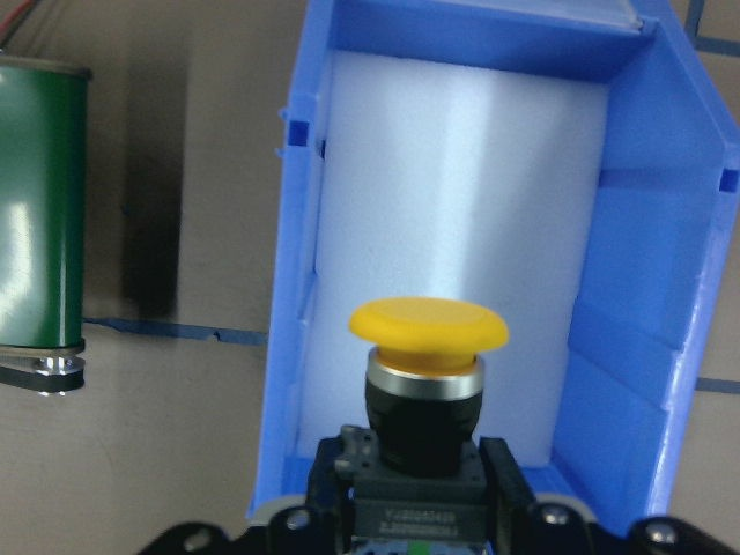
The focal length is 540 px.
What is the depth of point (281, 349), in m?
0.240
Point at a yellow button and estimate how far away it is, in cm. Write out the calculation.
Position in the image: (430, 335)
Endpoints: (359, 335), (508, 335)
Span in the image = 508 - 359 = 149 px
True span ≈ 4.0 cm
Distance from the camera = focal length · true span / span in the image = 540 · 4.0 / 149 = 14.5 cm
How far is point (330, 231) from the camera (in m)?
0.338
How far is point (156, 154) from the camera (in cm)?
35.4
